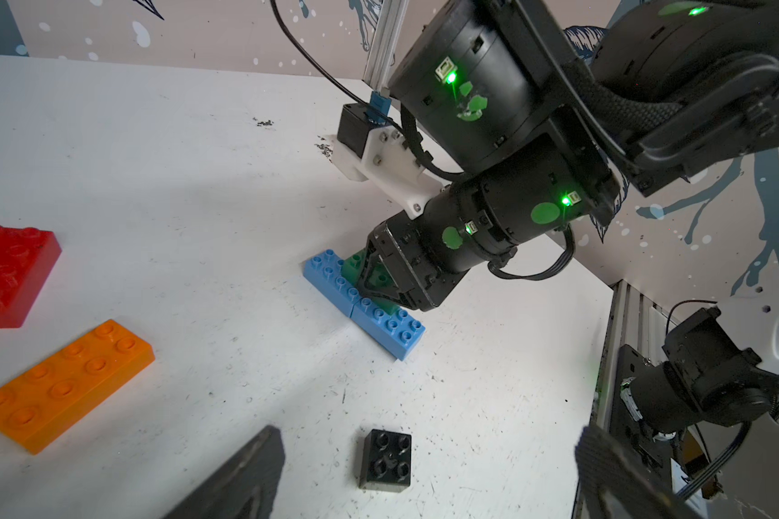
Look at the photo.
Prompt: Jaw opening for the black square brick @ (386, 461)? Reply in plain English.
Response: Edge to edge, the black square brick @ (386, 461) spans 34 mm.

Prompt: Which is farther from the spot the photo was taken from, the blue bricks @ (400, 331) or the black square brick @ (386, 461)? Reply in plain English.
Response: As for the blue bricks @ (400, 331) and the black square brick @ (386, 461), the farther away is the blue bricks.

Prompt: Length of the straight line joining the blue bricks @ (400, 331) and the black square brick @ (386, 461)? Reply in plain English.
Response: The vector from the blue bricks @ (400, 331) to the black square brick @ (386, 461) has a length of 103 mm.

